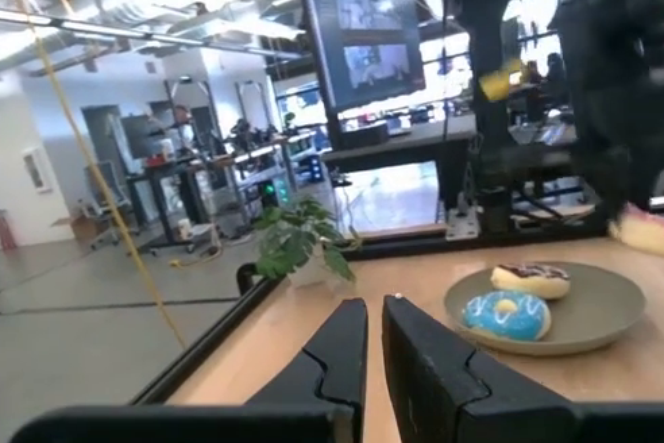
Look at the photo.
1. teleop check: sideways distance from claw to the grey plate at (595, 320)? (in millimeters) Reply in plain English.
The sideways correction needed to align the end effector with the grey plate at (595, 320) is 254 millimeters to the right.
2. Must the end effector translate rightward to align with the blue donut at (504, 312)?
yes
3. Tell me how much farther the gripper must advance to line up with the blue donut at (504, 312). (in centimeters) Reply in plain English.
Counting only the direction the gripper points, the blue donut at (504, 312) is ahead of the jaw tips by 28.9 centimeters.
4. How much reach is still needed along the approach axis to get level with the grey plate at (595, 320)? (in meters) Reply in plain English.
Along the gripper's pointing direction, the grey plate at (595, 320) lies ahead of the fingertips by 0.278 meters.
